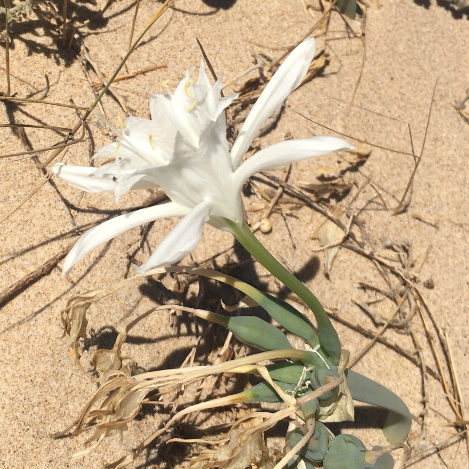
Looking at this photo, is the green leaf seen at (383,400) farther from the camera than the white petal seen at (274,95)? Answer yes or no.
Yes
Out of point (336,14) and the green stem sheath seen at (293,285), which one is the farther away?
Point (336,14)
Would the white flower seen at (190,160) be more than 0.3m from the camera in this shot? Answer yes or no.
No
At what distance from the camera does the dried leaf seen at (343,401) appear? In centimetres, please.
25.5cm
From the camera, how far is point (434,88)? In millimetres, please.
393mm
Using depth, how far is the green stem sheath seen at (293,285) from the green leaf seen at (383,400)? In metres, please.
0.082m
